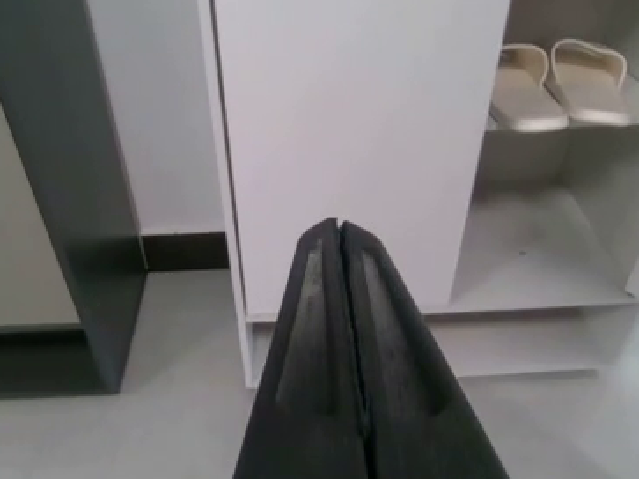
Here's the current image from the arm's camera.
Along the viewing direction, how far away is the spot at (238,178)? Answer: Close to 24.2 in.
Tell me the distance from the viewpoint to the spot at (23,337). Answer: It's 33.9 in away.
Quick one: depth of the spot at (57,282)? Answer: I'd estimate 26.7 in.
